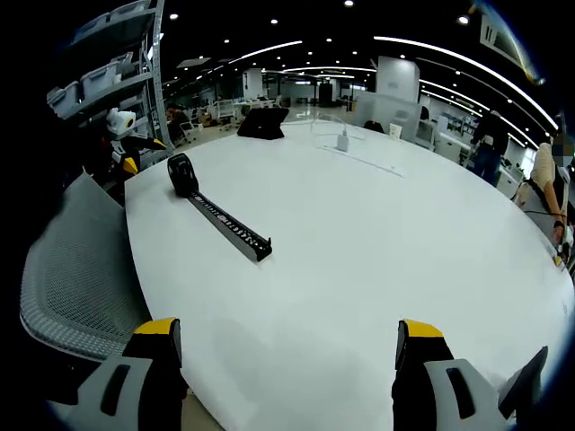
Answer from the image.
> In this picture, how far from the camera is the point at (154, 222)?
11.4 inches.
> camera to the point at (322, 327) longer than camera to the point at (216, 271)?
No.
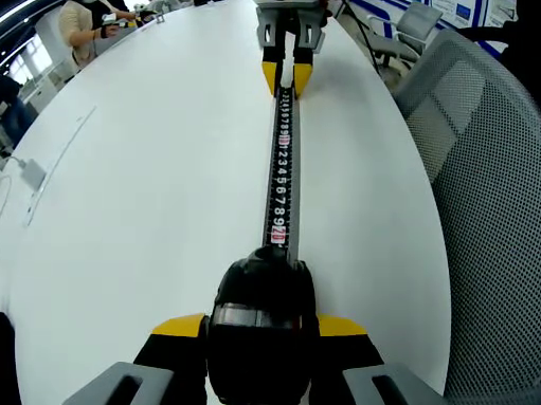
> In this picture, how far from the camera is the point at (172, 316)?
5.9 inches.
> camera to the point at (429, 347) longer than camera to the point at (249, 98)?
No.
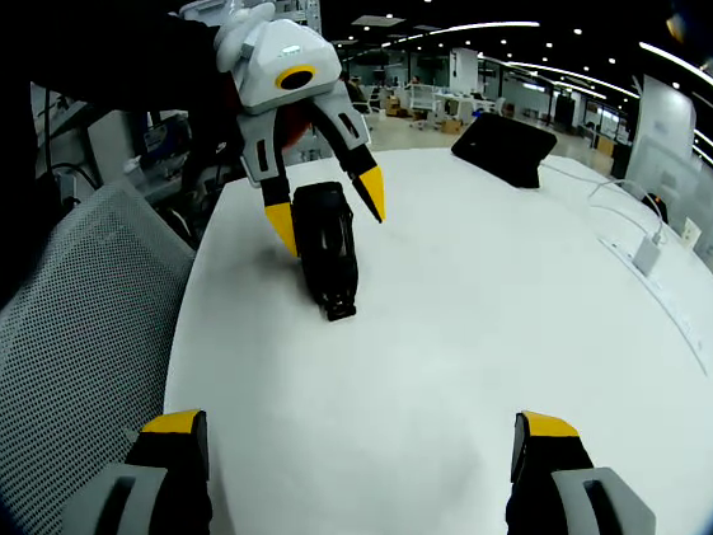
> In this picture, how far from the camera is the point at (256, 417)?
6.1 inches.
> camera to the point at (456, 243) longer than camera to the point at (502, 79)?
No.
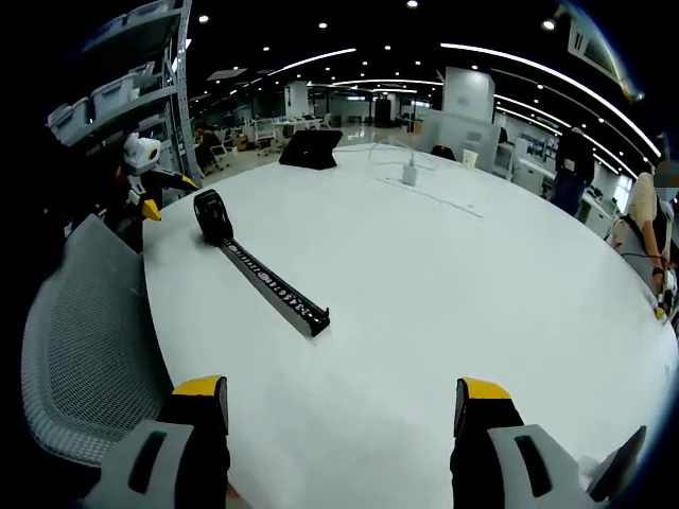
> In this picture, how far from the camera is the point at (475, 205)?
17.1 inches.
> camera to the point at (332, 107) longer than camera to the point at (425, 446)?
Yes.
